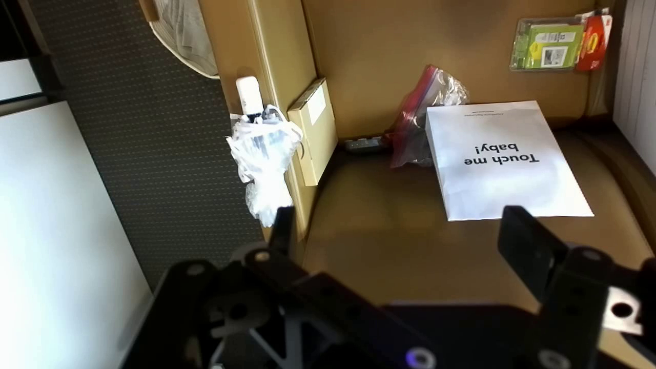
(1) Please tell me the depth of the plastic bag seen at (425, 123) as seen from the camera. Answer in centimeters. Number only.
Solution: 84.6
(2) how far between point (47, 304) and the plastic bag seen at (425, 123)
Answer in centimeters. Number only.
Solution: 160.2
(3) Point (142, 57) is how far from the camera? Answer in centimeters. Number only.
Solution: 152.6
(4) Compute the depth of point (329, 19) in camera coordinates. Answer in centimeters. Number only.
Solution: 84.5
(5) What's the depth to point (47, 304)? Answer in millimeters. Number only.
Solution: 1491
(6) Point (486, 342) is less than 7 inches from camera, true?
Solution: Yes
